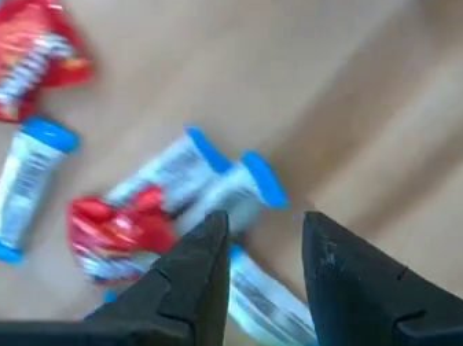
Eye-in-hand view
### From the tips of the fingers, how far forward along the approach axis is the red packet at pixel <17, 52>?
18.0cm

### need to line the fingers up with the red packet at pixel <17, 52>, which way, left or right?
left

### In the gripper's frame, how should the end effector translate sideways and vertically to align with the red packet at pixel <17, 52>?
left: 14.1cm; up: 2.3cm

